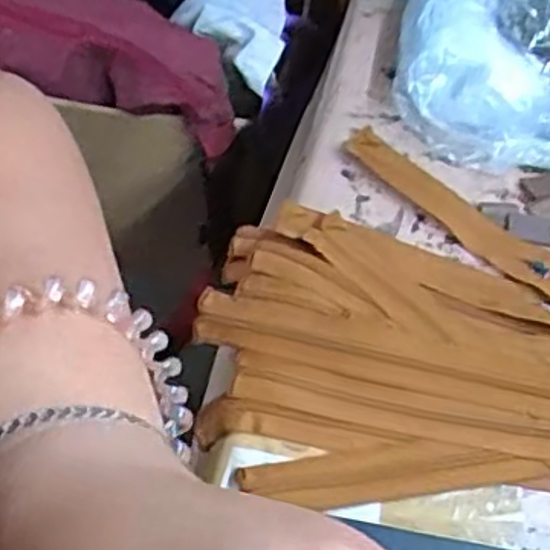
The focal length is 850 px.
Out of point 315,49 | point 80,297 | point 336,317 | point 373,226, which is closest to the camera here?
point 80,297

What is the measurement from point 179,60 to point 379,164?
22.4cm

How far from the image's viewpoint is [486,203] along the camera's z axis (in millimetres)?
545

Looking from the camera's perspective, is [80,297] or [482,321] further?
[482,321]

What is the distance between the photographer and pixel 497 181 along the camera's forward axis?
1.834 ft

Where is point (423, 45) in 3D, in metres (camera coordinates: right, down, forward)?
(0.100, -0.154, 0.564)

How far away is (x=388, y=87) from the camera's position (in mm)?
597

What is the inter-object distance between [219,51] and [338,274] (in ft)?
1.008

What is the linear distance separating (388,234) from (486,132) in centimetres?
10.3

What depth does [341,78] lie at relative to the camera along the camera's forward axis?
587mm

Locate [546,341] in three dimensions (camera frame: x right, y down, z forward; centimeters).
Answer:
(15.3, 3.8, 47.0)

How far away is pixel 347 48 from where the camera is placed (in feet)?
1.989

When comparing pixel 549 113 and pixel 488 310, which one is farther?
pixel 549 113

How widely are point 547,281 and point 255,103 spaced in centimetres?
33.2

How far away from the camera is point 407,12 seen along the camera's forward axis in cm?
62.2

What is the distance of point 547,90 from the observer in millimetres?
551

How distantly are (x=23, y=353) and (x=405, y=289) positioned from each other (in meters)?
0.310

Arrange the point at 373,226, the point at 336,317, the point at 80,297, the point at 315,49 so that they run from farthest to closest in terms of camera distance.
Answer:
the point at 315,49, the point at 373,226, the point at 336,317, the point at 80,297

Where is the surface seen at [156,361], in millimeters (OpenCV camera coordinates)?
(-33, 24, 240)

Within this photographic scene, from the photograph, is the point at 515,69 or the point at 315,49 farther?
the point at 315,49

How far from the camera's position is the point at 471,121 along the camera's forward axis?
0.556 meters

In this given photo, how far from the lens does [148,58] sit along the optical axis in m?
0.685

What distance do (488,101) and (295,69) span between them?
0.980ft
